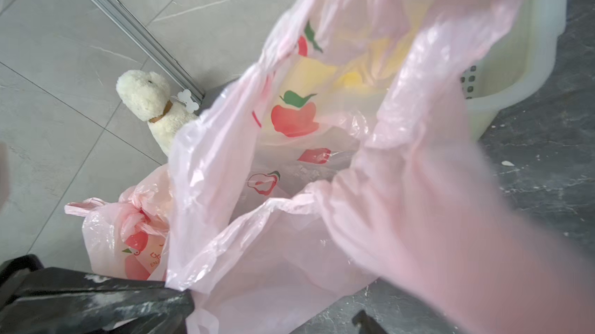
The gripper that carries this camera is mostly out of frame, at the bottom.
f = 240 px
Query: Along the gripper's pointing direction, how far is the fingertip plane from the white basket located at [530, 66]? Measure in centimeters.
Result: 13.1 cm ahead.
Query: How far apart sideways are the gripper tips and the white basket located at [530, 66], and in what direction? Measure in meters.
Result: Maybe 0.184 m to the right.
